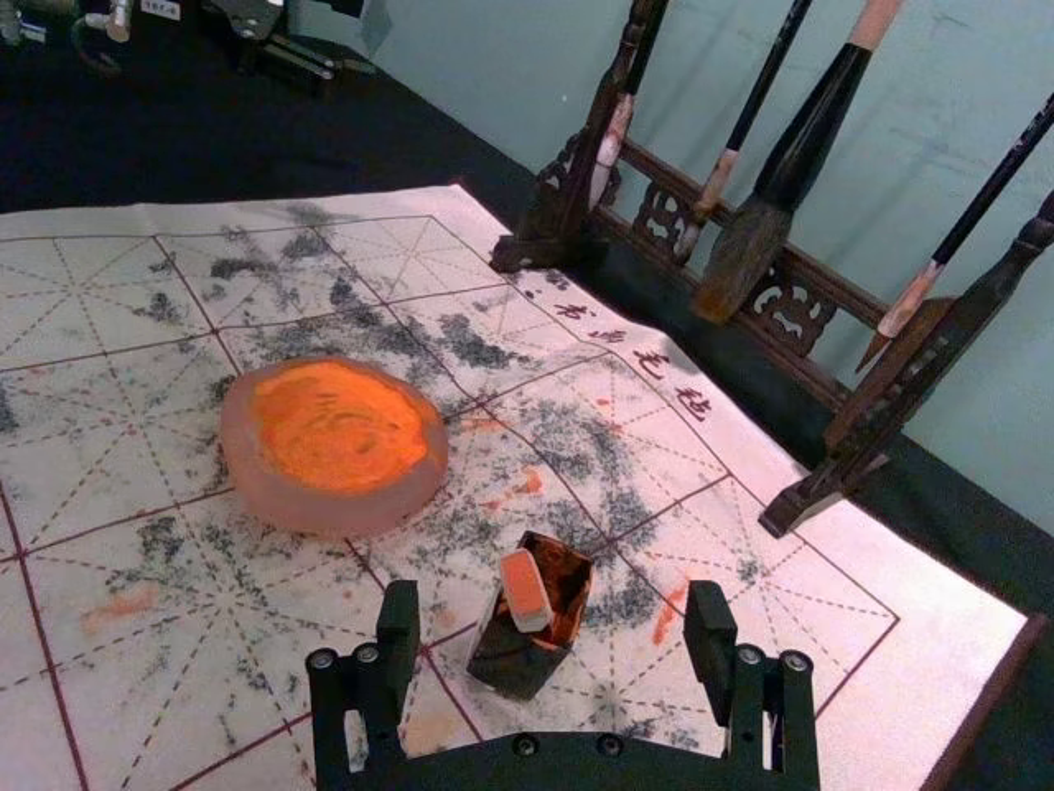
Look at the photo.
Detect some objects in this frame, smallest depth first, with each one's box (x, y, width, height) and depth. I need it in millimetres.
1. calligraphy practice sheet: [0, 186, 1024, 605], 207 mm
2. orange ink dish: [221, 358, 227, 179], 273 mm
3. calligraphy brush: [695, 0, 207, 323], 320 mm
4. dark wooden brush stand: [491, 0, 563, 537], 344 mm
5. calligraphy brush: [674, 0, 138, 264], 355 mm
6. calligraphy brush: [588, 0, 81, 209], 404 mm

